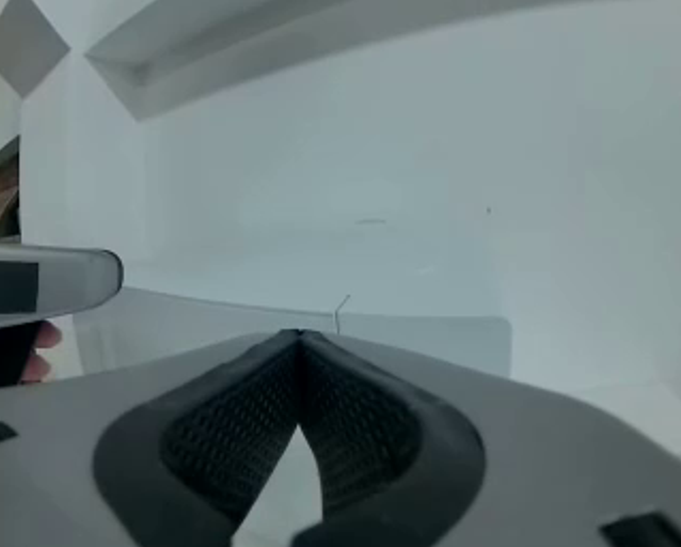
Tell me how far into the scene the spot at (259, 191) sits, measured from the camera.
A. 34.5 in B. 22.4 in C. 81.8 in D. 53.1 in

B. 22.4 in

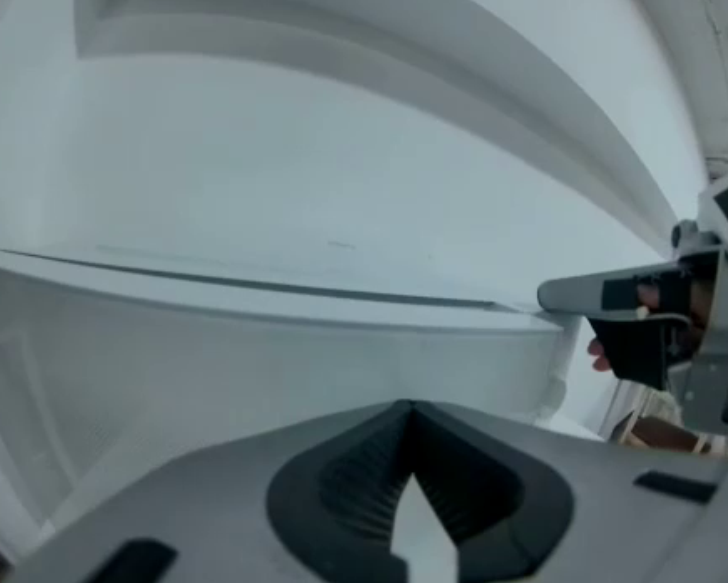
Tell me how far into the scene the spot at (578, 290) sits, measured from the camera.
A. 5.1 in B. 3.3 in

A. 5.1 in

